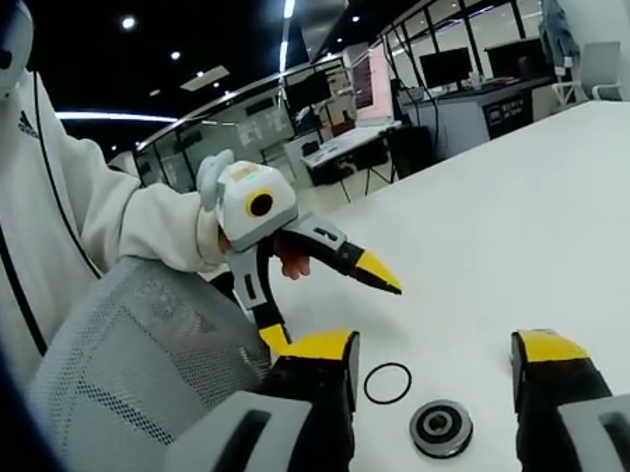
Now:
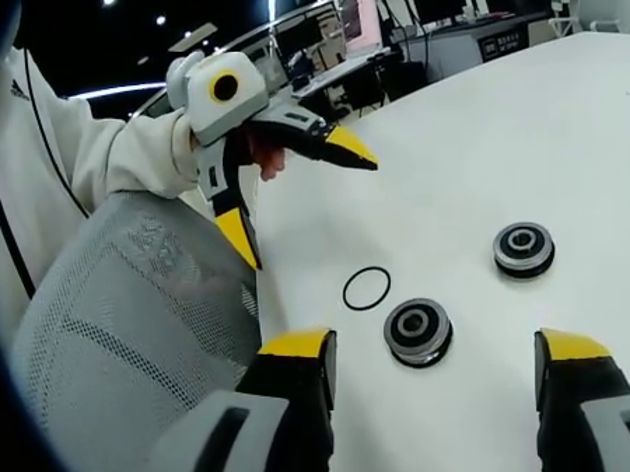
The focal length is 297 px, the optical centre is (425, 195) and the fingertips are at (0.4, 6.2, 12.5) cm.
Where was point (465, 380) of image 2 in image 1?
[482, 469]
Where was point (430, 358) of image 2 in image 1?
[451, 452]
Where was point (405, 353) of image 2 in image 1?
[428, 447]
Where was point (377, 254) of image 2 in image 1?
[397, 344]
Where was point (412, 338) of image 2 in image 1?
[436, 436]
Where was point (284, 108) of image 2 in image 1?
[313, 221]
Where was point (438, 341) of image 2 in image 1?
[461, 439]
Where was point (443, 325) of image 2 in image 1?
[465, 426]
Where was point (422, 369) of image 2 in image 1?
[443, 459]
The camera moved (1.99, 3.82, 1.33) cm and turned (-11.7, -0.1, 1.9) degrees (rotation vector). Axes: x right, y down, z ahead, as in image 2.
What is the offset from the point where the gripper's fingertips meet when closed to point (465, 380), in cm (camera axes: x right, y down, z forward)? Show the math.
Match in image 1: (482, 469)
Lens distortion: too large to triangulate
Depth by eye ≈ 14.4 cm
Right of the camera ≈ 2.3 cm
Down from the camera ≈ 10.5 cm
Offset = (right, down, depth) - fingertips = (2.3, 10.5, 14.4) - (0.4, 6.2, 12.5) = (1.9, 4.3, 1.9) cm
If I closed now, would that point be between the fingertips? no
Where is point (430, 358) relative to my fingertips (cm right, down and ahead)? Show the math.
Match in image 1: (451, 452)
Lens distortion: too large to triangulate
Depth by eye ≈ 15.6 cm
Right of the camera ≈ 0.3 cm
Down from the camera ≈ 9.6 cm
Offset = (right, down, depth) - fingertips = (0.3, 9.6, 15.6) - (0.4, 6.2, 12.5) = (-0.1, 3.4, 3.1) cm
If I closed now, would that point be between the fingertips? no
